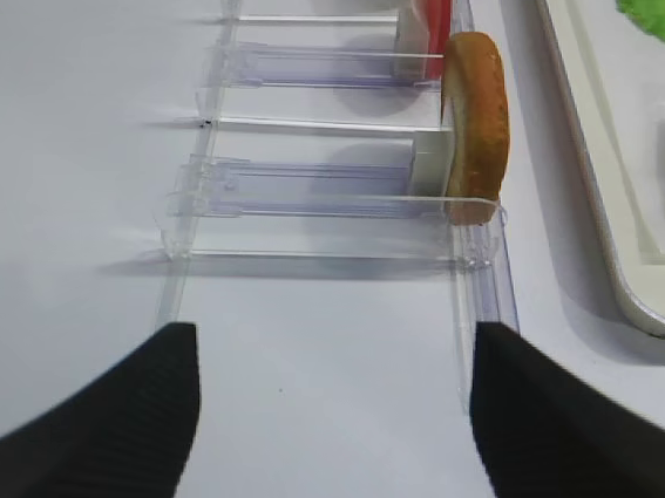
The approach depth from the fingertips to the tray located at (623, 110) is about 27.7cm.
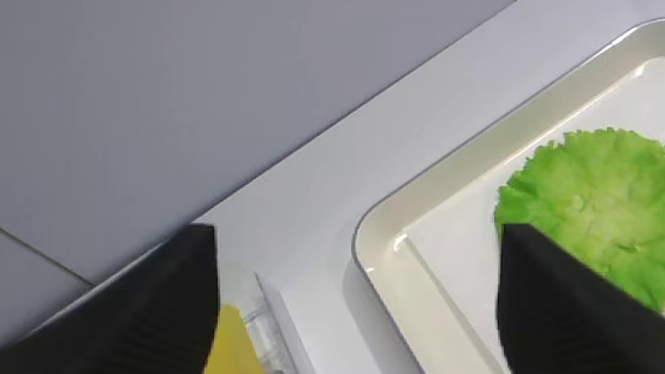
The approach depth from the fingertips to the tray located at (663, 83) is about 24.3cm.
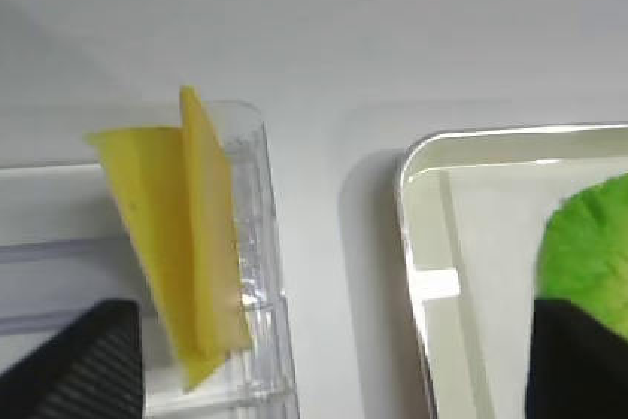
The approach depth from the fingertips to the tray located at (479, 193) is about 21.4cm.
